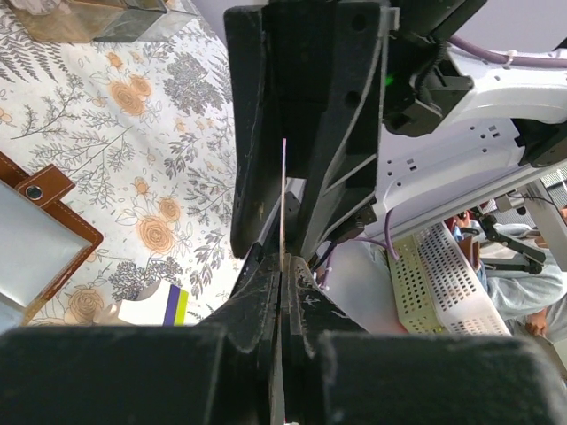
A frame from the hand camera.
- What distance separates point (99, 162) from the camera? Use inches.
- About 14.5 inches from the camera.
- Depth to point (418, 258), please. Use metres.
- I'd estimate 0.912 metres.
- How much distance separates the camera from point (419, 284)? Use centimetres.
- I'd say 86.6 centimetres.
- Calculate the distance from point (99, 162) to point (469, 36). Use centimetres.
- ~63.0 centimetres
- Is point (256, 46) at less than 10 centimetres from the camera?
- No
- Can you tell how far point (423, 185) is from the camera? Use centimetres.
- It's about 48.1 centimetres away.
